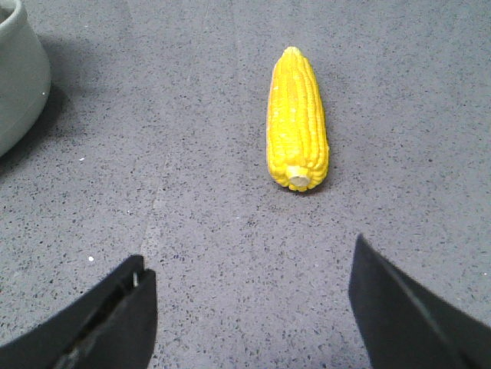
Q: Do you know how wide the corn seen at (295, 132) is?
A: 5 centimeters
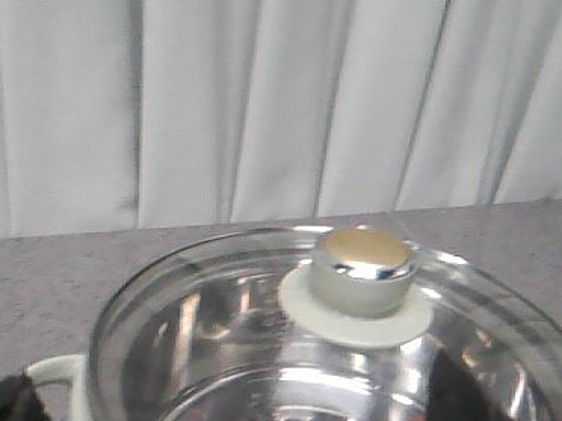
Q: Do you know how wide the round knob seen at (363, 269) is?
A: 4 centimeters
